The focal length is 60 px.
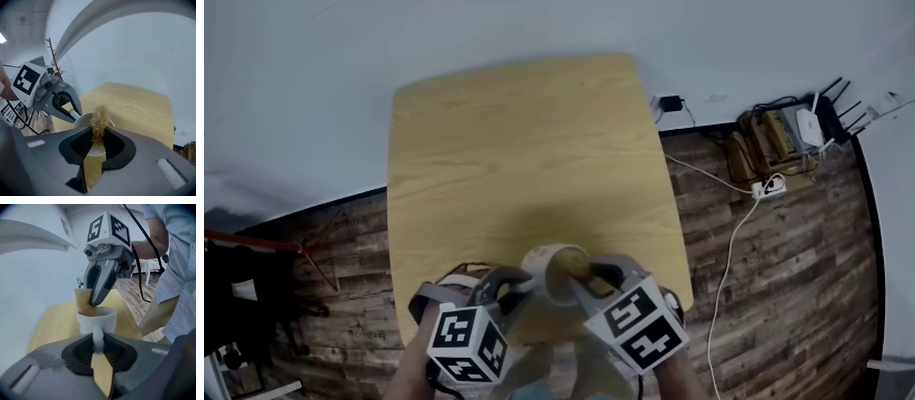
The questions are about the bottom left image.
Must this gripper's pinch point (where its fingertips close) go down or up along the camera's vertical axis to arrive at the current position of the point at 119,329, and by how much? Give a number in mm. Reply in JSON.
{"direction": "down", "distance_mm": 35}

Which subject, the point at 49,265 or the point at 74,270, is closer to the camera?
the point at 49,265

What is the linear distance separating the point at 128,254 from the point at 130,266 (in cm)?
2.7

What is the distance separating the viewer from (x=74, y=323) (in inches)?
9.56

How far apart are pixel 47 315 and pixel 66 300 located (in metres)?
0.485

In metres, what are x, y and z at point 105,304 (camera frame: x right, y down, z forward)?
(0.037, 0.012, 0.283)

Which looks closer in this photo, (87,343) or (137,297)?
(87,343)

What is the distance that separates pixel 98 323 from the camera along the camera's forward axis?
114mm

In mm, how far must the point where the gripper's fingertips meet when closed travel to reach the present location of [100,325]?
7

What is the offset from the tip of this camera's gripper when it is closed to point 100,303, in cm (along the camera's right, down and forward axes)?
(0.3, -5.3, 1.8)

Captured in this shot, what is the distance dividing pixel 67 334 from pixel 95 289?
0.226 meters

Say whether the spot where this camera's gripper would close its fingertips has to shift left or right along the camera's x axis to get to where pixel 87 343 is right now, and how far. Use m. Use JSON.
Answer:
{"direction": "left", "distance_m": 0.018}

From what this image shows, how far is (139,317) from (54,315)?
1.035 m

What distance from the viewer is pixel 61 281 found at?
0.725 metres

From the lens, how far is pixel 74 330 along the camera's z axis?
218mm

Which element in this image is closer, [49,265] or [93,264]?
[93,264]

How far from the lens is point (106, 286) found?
109mm

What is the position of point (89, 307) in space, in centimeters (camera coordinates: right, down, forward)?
(-1.8, 1.2, 12.3)

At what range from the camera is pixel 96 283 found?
11.4 centimetres

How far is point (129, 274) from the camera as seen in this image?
15.2 cm

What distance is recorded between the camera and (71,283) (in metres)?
1.084

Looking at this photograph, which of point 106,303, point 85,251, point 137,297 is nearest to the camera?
point 85,251

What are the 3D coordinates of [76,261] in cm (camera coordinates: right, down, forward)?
(-63.2, -119.0, 142.2)

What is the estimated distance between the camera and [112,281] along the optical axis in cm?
10.9

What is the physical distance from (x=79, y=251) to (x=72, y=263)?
0.599 metres

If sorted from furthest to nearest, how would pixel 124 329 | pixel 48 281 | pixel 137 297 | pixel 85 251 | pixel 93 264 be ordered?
1. pixel 137 297
2. pixel 48 281
3. pixel 124 329
4. pixel 93 264
5. pixel 85 251

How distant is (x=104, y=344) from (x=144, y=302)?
1224 mm
